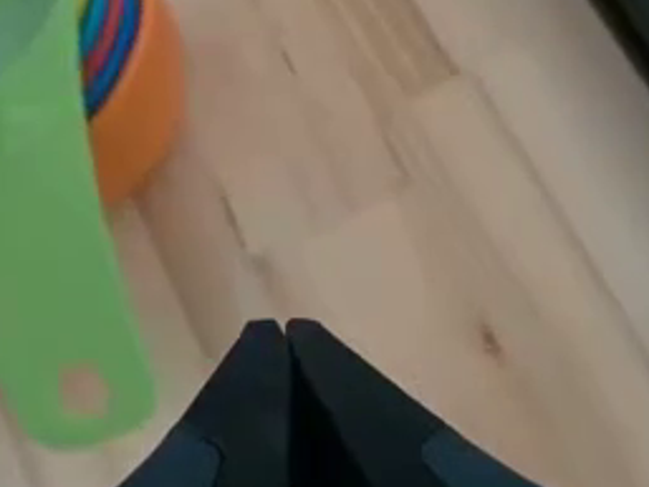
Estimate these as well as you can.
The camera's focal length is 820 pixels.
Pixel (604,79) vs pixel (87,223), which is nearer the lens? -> pixel (87,223)
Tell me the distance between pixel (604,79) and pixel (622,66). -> 5 millimeters
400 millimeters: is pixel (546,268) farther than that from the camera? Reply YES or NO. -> NO
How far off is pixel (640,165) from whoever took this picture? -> 214 millimeters
